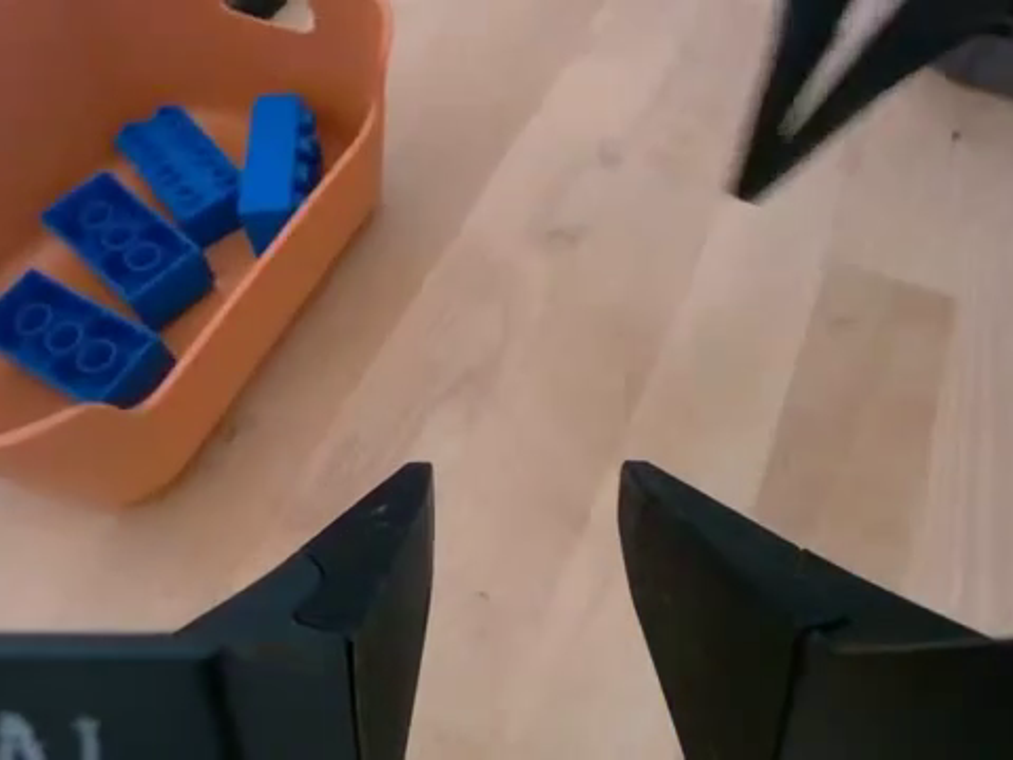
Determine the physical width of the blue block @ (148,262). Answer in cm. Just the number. 3.0
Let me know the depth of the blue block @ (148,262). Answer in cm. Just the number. 25.4
